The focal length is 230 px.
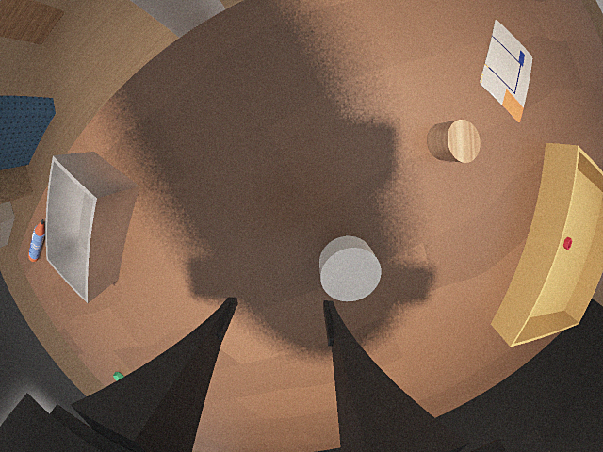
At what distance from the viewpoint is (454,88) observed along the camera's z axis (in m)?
0.123

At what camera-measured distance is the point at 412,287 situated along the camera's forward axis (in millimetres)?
168

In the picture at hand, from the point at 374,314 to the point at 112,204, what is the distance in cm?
21.5

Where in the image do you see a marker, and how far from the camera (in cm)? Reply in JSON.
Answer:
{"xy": [38, 240], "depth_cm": 15.7}

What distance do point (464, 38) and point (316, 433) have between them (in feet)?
1.576

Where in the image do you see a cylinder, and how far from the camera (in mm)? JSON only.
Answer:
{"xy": [349, 268], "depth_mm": 141}

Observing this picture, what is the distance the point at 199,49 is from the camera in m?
0.121

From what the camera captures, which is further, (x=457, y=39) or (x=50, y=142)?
(x=50, y=142)

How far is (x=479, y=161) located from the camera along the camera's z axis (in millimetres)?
137

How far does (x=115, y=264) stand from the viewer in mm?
162

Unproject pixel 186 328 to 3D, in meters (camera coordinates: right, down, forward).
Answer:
(-0.109, 0.097, 0.189)

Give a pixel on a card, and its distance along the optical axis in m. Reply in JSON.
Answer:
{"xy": [505, 72], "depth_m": 0.111}

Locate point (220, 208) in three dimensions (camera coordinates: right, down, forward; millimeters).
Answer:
(-56, -12, 155)

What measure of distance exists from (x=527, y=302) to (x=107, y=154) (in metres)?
0.396

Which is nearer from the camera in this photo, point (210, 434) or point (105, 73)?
point (210, 434)

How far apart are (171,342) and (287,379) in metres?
0.127

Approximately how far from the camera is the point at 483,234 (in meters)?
0.154

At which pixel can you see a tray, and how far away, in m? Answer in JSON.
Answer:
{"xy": [75, 219], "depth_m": 0.151}

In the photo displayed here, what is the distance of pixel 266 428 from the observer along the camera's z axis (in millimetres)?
246

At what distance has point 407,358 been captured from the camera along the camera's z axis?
193 mm

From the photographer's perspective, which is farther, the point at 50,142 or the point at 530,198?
the point at 50,142
